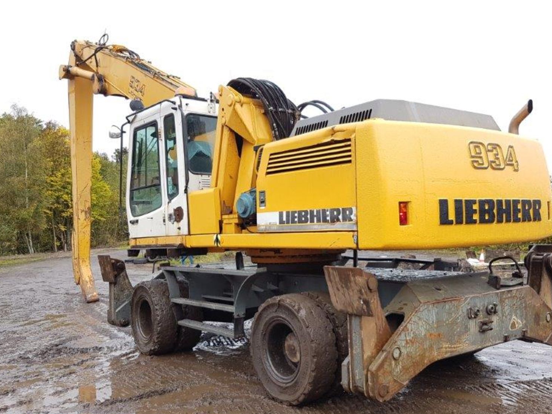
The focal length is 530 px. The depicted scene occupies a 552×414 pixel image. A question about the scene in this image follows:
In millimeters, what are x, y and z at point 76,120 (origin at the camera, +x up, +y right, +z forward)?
(1654, -3803, 10223)

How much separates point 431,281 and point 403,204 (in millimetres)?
980

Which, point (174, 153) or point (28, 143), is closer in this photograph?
point (174, 153)

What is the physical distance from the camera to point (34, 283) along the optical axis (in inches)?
678

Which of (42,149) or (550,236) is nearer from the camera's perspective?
(550,236)

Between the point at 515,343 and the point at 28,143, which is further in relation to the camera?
the point at 28,143

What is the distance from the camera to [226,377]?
5292mm

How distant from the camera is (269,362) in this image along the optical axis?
15.0ft

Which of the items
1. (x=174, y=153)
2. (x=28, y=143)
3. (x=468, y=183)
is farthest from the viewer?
(x=28, y=143)

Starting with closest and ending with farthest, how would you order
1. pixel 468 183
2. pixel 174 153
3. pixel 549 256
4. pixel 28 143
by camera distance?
pixel 468 183, pixel 549 256, pixel 174 153, pixel 28 143

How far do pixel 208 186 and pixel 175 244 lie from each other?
743mm

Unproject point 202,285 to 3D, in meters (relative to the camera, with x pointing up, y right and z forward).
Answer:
(-0.94, -0.87, 6.31)

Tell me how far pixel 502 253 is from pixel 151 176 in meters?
12.4

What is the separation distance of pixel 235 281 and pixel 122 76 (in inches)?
168

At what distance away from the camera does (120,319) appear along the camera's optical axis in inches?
288

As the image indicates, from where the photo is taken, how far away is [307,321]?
408 centimetres

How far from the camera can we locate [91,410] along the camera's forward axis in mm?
4516

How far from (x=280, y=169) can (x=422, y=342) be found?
177cm

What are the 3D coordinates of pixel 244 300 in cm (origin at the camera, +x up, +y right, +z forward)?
(-94, -31, 529)

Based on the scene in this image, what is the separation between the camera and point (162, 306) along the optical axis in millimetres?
6256

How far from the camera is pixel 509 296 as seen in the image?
4154 mm

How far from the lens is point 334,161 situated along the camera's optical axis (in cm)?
387

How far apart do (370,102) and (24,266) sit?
86.7 ft
